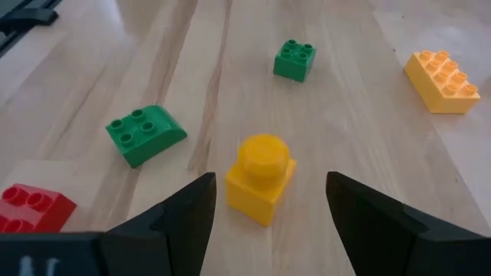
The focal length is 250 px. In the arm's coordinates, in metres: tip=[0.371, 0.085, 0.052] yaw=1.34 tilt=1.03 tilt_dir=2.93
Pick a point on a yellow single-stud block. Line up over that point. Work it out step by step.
Yellow single-stud block: at (259, 173)
Where the gripper would land: (270, 187)
Error right in the image ≈ -0.005 m
Error up in the image ≈ 0.002 m
Image right, in the arm's axes = (cos(yaw), sin(yaw)) = (cos(1.34), sin(1.34)) = (0.229, 0.973)
Image up, in the arm's axes = (-sin(yaw), cos(yaw)) = (-0.973, 0.229)
Move = error right · image right + error up · image up = -0.005 · (0.229, 0.973) + 0.002 · (-0.973, 0.229) = (-0.003, -0.004) m
Target = tip + move = (0.371, 0.085) + (-0.003, -0.004) = (0.368, 0.081) m
Distance to move = √((-0.003)² + (-0.004)²) = 0.005 m
Lined up before the move (within 0.02 m)? 0.005 < 0.02, so yes
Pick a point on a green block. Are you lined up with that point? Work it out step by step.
Green block: at (147, 131)
Where the gripper would land: (270, 187)
Error right in the image ≈ -0.076 m
Error up in the image ≈ 0.051 m
Image right, in the arm's axes = (cos(yaw), sin(yaw)) = (cos(1.34), sin(1.34)) = (0.229, 0.973)
Image up, in the arm's axes = (-sin(yaw), cos(yaw)) = (-0.973, 0.229)
Move = error right · image right + error up · image up = -0.076 · (0.229, 0.973) + 0.051 · (-0.973, 0.229) = (-0.067, -0.062) m
Target = tip + move = (0.371, 0.085) + (-0.067, -0.062) = (0.304, 0.023) m
Distance to move = √((-0.067)² + (-0.062)²) = 0.091 m
Lined up (within 0.02 m)? 0.091 ≥ 0.02, so no
